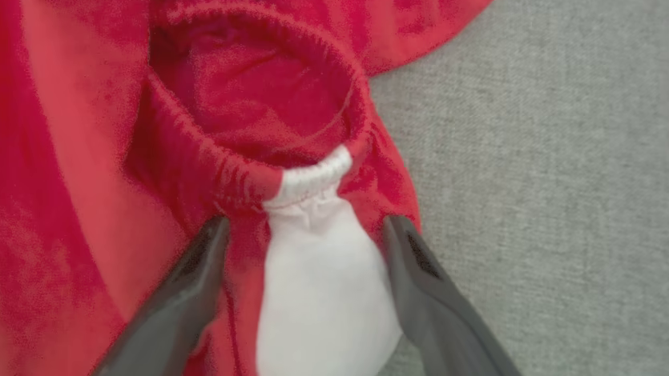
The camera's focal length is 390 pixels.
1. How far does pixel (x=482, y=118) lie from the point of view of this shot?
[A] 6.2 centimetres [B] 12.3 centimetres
B
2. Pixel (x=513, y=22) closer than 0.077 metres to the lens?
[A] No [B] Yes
A
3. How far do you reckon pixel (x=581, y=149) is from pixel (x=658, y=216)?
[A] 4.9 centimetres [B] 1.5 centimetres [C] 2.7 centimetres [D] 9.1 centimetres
C
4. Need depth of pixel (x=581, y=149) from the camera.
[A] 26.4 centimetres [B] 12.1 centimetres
B
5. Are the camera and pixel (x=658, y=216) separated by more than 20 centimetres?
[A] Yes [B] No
B
